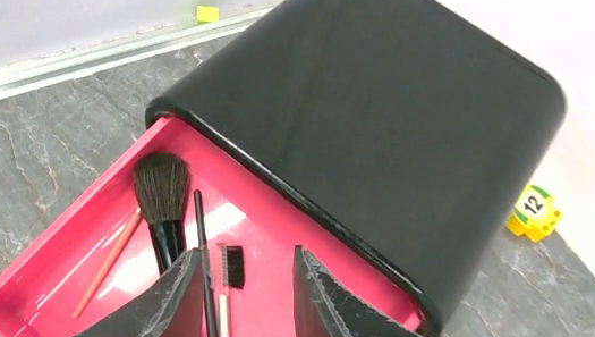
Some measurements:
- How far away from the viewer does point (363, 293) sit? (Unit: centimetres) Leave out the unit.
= 27.3
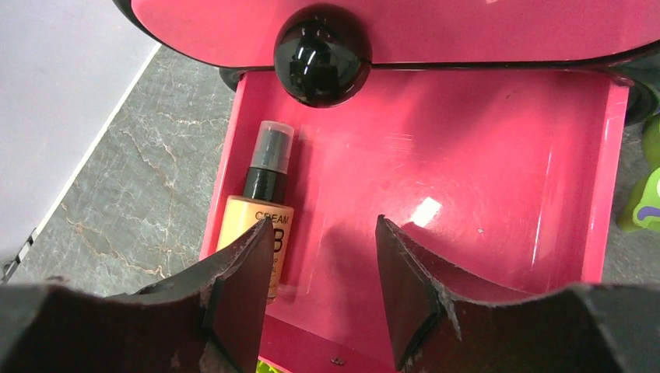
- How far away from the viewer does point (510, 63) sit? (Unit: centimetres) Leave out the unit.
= 10.5
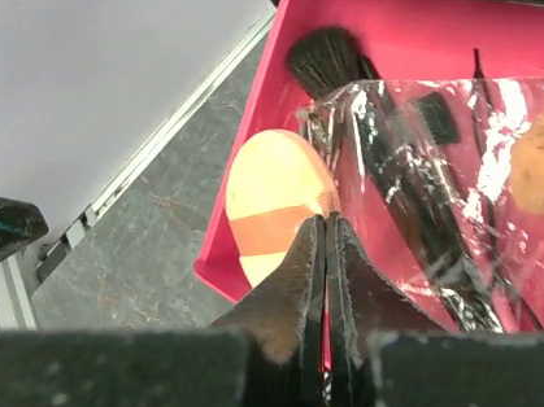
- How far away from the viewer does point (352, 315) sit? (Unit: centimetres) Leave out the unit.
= 8.3
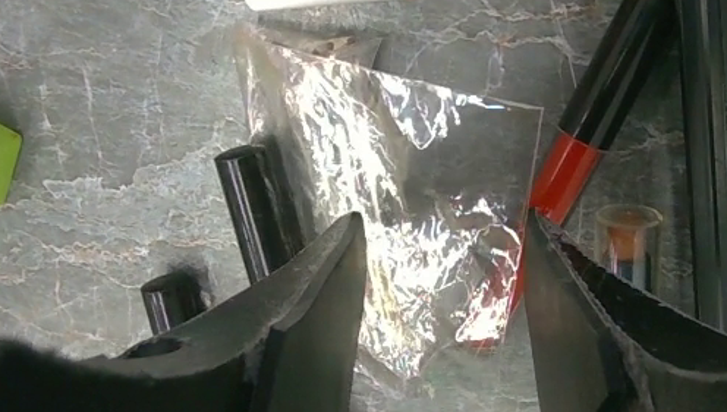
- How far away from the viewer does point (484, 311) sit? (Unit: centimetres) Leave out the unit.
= 16.4
